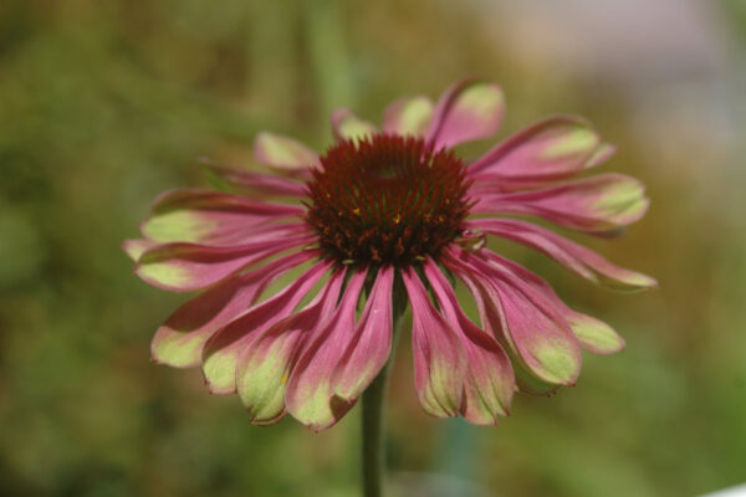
the flower disc floret, width
1. 0.056 m
2. 0.027 m
Answer:
2
How long is the flower at (389, 259), measured along its longest visible side?
1. 0.084 m
2. 0.175 m
Answer:
1
Work out how far the flower at (389, 259) is from the camera's viewpoint.
1. 0.392 m
2. 0.189 m
3. 0.091 m
4. 0.044 m
Answer:
2
